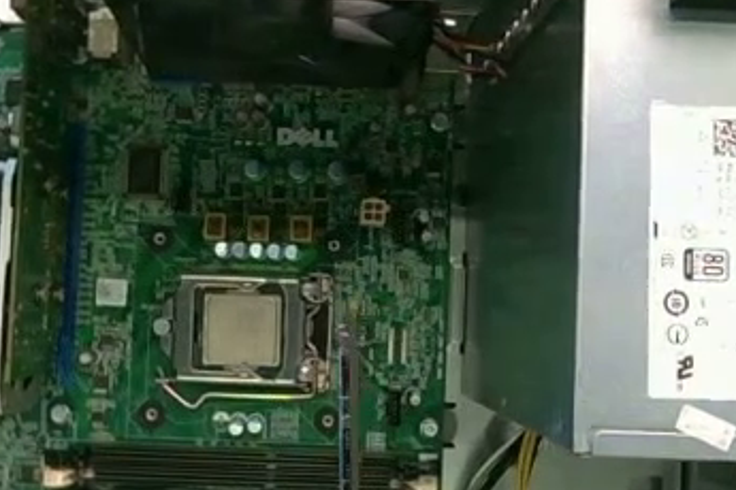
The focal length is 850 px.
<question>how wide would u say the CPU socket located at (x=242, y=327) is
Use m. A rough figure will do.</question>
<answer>0.04 m</answer>
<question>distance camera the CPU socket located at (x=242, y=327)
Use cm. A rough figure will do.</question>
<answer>36 cm</answer>
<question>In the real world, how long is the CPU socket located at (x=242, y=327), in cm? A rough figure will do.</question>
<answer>7 cm</answer>
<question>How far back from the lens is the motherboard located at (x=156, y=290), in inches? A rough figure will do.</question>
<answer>14 in</answer>
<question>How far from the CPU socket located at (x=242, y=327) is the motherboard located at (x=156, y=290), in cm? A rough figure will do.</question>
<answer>4 cm</answer>
